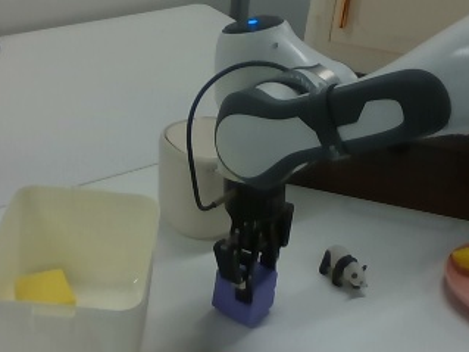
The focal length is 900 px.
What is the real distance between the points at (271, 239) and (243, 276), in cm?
6.0
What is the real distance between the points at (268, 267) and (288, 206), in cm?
8.6
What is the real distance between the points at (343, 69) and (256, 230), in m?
0.242
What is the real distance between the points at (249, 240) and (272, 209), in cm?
5.2
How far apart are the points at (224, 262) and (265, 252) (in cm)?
9.7
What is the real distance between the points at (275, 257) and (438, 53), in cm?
45.6
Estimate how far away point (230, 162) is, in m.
0.886
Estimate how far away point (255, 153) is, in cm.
86.2
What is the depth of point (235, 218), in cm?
106.4
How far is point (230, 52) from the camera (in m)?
0.951
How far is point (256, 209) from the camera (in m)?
1.048
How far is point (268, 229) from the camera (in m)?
1.105
